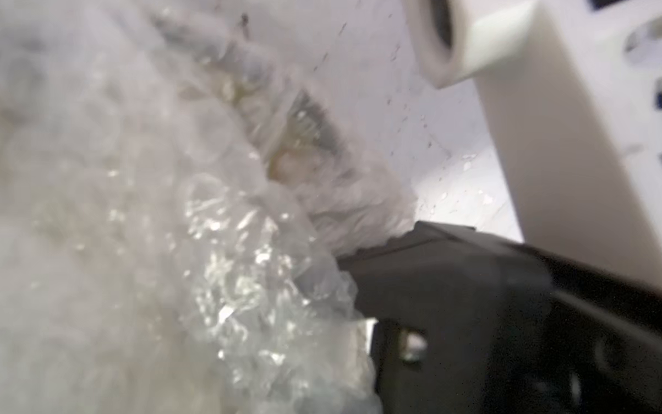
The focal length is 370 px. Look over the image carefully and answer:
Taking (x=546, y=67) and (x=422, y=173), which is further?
(x=422, y=173)

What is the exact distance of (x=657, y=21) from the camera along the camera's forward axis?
0.08 meters

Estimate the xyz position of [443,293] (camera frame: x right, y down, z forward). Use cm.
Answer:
(2.3, 1.8, 8.7)

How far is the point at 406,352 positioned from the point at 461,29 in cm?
6.7

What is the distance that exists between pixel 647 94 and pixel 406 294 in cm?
5.5

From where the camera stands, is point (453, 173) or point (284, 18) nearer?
point (284, 18)

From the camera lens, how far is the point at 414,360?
0.09 meters

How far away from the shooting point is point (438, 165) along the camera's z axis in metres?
0.17

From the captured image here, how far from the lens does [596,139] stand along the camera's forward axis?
0.08 meters

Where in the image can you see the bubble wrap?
[247, 304]

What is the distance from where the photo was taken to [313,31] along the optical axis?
4.32 inches

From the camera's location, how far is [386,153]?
149 mm

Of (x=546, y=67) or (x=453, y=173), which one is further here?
(x=453, y=173)

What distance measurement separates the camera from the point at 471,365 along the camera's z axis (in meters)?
0.08

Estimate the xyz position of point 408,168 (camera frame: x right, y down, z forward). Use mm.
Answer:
(29, -14, 161)

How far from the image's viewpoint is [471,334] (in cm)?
8.3

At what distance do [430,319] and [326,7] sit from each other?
8.3 cm

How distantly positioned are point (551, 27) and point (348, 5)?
0.184 feet
